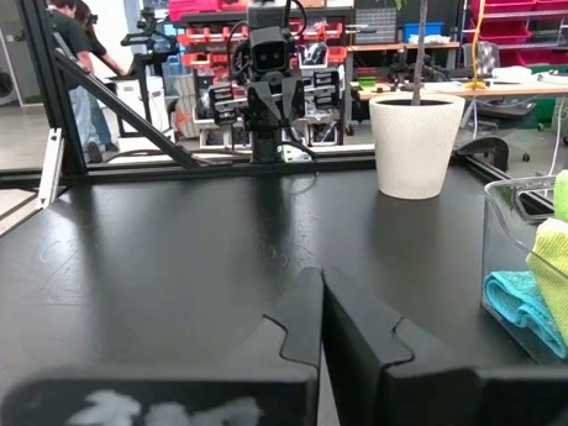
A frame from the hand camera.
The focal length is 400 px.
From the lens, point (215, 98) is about 57 centimeters away.
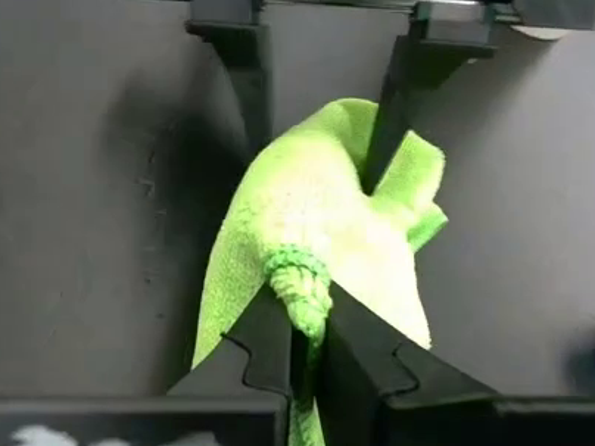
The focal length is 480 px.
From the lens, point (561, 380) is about 24 centimeters away.
